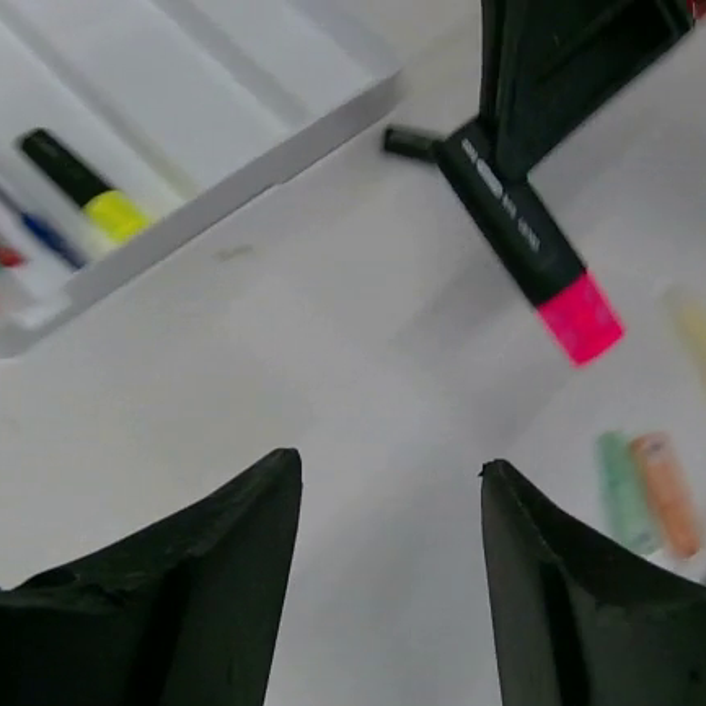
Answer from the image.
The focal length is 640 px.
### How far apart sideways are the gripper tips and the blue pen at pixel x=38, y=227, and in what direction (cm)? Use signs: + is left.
23.8

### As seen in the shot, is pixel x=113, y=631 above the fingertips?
no

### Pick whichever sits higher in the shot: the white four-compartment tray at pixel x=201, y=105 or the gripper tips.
the white four-compartment tray at pixel x=201, y=105

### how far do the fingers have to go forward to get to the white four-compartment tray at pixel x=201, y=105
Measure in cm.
38.7

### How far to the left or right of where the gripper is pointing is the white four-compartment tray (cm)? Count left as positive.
15.5

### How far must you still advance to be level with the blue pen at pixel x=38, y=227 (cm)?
26.1

